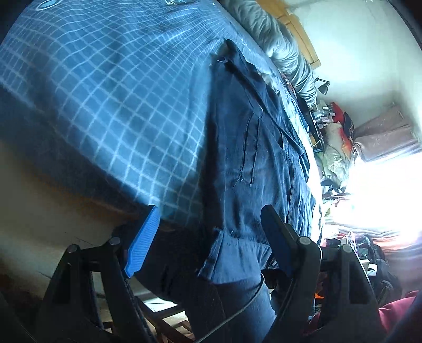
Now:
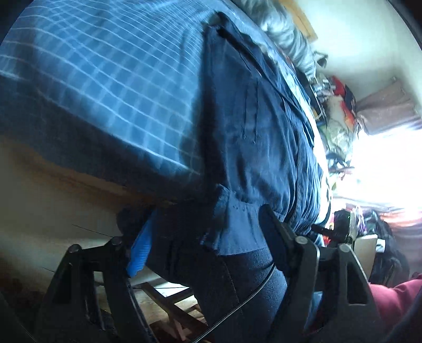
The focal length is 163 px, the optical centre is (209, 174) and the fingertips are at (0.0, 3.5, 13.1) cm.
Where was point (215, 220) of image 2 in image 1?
[211, 257]
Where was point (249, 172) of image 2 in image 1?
[243, 212]
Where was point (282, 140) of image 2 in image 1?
[277, 178]
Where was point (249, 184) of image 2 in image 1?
[242, 222]
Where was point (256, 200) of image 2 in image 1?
[247, 236]
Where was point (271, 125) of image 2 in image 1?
[267, 165]
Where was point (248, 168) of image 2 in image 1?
[242, 208]
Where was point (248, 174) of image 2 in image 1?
[242, 214]
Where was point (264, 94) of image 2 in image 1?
[264, 133]
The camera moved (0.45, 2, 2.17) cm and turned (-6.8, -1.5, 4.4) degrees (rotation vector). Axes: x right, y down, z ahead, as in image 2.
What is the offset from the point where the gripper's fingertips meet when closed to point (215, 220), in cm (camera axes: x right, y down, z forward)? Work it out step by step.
Same point in image 1: (211, 257)
Lens distortion: too large to triangulate
Estimated depth ≈ 10.7 cm
Right of the camera = (x - centre x) · depth / focal length = (215 - 209) · 10.7 / 163 = 0.4 cm
Down from the camera = (y - centre y) · depth / focal length = (220 - 174) · 10.7 / 163 = 3.0 cm
Offset = (right, down, depth) - fingertips = (0.4, 3.0, 10.7) - (0.0, 3.5, 13.1) = (0.4, -0.5, -2.4) cm
If I closed now, would that point be between the fingertips? yes
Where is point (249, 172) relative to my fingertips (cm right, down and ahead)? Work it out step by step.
Same point in image 1: (243, 212)
Lens distortion: too large to triangulate
Estimated depth ≈ 14.1 cm
Right of the camera ≈ 3.6 cm
Down from the camera ≈ -0.1 cm
Offset = (right, down, depth) - fingertips = (3.6, -0.1, 14.1) - (0.0, 3.5, 13.1) = (3.6, -3.6, 1.0) cm
If I closed now, would that point be between the fingertips? no
